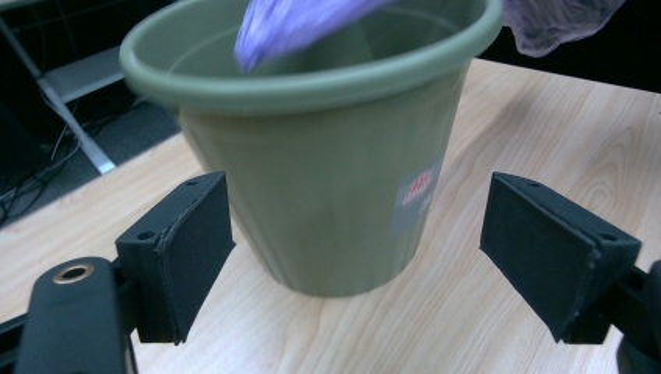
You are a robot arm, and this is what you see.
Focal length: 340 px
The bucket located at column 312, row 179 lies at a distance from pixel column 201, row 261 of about 0.10 metres.
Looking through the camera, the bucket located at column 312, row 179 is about 0.18 metres away.
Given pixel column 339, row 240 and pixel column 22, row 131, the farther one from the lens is pixel column 22, row 131.
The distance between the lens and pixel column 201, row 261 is 0.08 metres.
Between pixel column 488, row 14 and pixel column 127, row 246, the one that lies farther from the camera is pixel column 488, row 14.
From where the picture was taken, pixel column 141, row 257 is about 0.06 metres away.
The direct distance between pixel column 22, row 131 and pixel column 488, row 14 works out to 1.73 metres.
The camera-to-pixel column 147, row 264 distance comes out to 0.06 metres.
